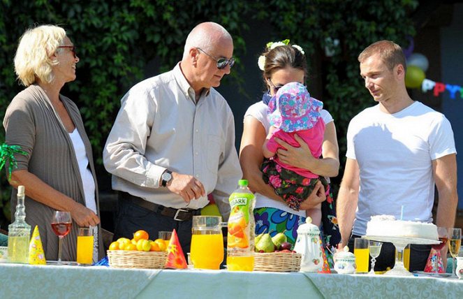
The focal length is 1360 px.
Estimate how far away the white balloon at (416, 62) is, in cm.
1393.0
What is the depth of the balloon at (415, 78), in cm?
1368.7
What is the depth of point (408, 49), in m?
13.65
